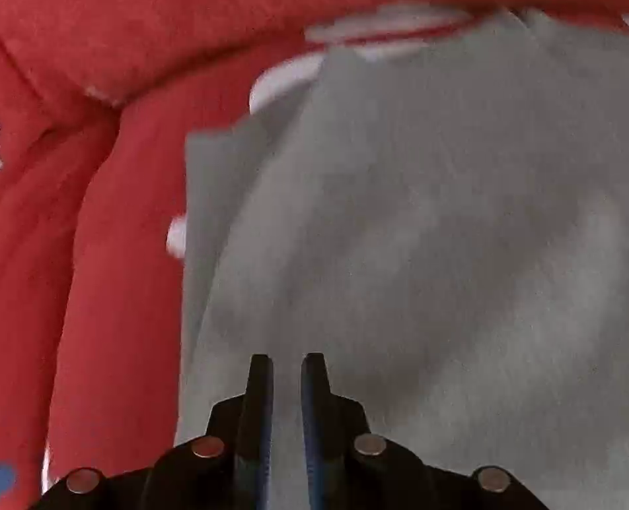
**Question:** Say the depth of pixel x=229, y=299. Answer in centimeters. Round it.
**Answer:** 17 cm, roughly.

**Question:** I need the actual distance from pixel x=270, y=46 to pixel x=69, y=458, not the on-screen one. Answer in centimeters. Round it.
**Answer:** Roughly 27 cm in a straight line.

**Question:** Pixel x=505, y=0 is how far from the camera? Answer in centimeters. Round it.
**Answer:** Its depth is about 15 cm.

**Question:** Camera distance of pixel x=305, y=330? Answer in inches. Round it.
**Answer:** The camera is 6 in from pixel x=305, y=330.

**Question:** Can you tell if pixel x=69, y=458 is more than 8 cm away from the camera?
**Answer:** Yes

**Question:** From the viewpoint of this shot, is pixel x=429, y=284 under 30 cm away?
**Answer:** Yes

